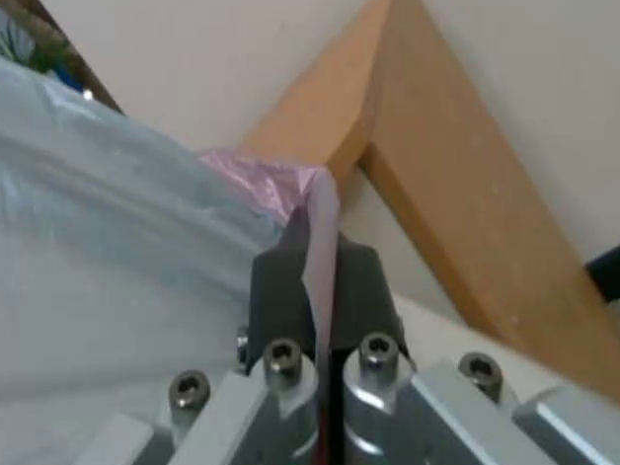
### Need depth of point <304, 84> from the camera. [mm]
Depth: 553 millimetres.

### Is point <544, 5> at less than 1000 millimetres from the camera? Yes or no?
Yes.

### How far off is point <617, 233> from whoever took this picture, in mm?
About 665 millimetres from the camera.

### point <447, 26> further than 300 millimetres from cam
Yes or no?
Yes.

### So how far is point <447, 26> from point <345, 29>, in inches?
approx 4.8 inches

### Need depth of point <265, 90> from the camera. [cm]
66.6 centimetres or so.

